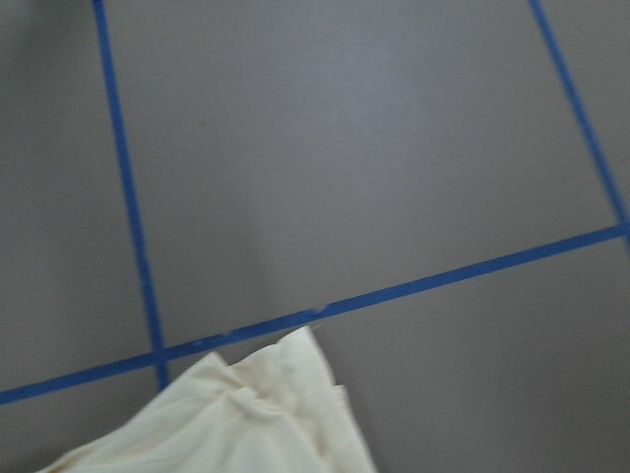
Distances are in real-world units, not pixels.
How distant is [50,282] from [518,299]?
0.38 metres

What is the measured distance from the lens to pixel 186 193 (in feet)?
1.29

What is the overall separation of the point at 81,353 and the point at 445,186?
32.8 centimetres

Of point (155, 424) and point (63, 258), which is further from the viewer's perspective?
point (63, 258)

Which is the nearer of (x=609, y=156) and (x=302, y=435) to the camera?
(x=302, y=435)

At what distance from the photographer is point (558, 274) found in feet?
1.22

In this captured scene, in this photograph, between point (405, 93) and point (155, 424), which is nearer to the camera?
point (155, 424)

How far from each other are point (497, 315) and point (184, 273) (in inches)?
10.07

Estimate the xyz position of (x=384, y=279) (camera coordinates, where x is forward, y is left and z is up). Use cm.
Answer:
(37.3, -5.6, -3.5)

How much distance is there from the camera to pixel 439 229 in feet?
1.25

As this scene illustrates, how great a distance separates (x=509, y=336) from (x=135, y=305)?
0.988 feet

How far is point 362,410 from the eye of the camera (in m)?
0.35

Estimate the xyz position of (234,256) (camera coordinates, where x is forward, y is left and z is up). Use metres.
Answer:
(0.379, 0.066, -0.017)

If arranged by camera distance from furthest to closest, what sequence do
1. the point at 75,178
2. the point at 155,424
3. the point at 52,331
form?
the point at 75,178
the point at 52,331
the point at 155,424

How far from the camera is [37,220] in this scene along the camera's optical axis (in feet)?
1.28

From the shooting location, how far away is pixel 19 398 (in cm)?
35.8

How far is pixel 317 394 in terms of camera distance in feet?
1.15

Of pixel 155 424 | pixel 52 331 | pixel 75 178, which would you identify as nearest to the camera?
pixel 155 424

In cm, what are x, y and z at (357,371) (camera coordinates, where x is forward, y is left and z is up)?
(35.7, -3.3, -10.5)

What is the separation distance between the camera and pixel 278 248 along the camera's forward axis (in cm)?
38.0

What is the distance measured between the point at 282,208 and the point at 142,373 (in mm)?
172

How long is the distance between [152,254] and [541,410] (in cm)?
33.1

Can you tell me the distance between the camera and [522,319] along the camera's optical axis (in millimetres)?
364
